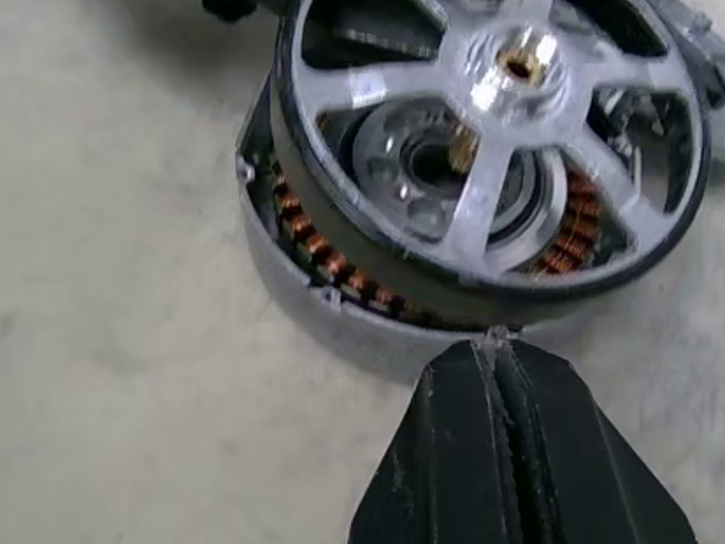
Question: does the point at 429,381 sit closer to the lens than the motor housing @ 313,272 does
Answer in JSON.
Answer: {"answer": true}

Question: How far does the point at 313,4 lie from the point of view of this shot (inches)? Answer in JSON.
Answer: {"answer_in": 5.4}

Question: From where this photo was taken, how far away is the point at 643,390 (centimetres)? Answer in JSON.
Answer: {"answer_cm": 15.4}

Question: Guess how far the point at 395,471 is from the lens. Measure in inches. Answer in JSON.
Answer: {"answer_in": 2.8}

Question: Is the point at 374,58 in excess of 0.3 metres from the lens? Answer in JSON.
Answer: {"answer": false}

